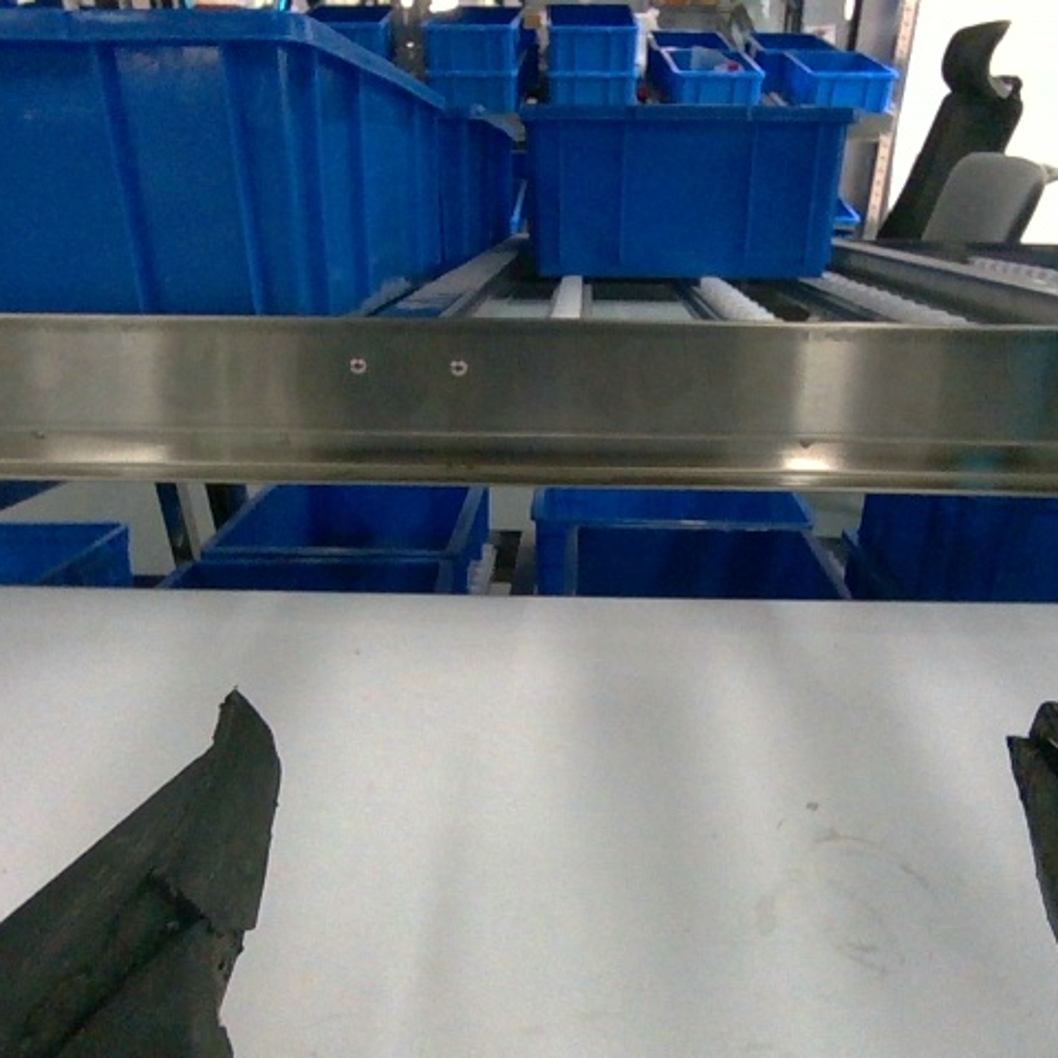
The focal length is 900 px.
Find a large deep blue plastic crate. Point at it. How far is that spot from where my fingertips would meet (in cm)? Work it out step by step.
Where the fingertips would meet: pixel (651, 752), depth ≈ 10.0 cm
Large deep blue plastic crate: pixel (649, 192), depth ≈ 92.5 cm
Ahead = object depth − fingertip depth = 92.5 − 10.0 = 82.5 cm
Right of the fingertips ≈ 6.9 cm
Down from the fingertips ≈ -39.6 cm
Total distance = √(ahead² + right² + down²) = √(82.5² + 6.9² + (-39.6)²) = 91.8 cm
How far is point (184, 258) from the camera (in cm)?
50.7
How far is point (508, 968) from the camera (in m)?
0.360
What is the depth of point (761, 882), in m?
0.398
